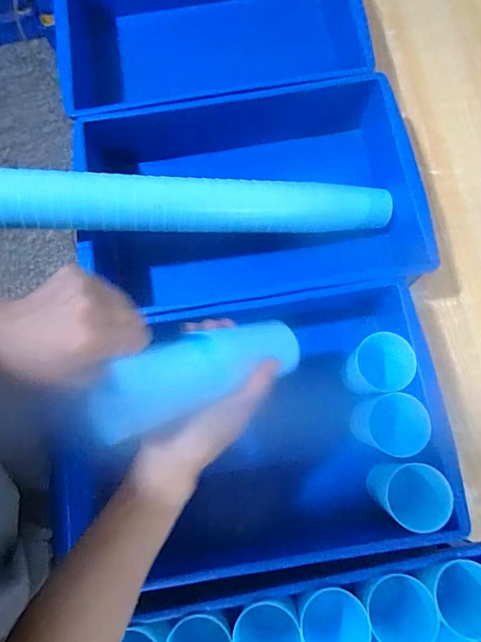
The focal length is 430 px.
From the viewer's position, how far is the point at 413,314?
49.6 cm

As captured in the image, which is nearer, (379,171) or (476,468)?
(476,468)

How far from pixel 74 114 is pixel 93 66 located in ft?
0.643

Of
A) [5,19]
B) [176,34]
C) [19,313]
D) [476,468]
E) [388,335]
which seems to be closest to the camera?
[19,313]

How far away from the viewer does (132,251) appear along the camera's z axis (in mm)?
579

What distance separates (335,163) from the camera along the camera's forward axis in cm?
62.0

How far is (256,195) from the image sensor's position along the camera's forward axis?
0.516m

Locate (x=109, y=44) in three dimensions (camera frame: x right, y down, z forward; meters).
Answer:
(-0.204, -0.433, 0.677)

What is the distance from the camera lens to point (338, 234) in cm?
57.9

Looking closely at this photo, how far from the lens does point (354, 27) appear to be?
2.334ft

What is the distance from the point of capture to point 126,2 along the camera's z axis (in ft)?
2.253

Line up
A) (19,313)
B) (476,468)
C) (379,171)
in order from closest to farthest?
(19,313) < (476,468) < (379,171)

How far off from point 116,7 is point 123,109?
28.0 centimetres

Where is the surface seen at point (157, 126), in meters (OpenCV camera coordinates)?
(-0.108, -0.253, 0.563)

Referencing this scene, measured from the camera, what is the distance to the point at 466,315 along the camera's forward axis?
585 millimetres

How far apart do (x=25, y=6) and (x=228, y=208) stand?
168.9 cm

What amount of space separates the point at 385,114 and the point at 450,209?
6.48 inches

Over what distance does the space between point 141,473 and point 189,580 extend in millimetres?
155

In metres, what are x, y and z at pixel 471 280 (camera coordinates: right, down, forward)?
(0.318, -0.055, 0.594)

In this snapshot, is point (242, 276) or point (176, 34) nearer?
point (242, 276)

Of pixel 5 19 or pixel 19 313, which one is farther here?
pixel 5 19

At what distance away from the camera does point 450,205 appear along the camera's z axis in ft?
2.045

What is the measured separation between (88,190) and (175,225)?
0.329 feet
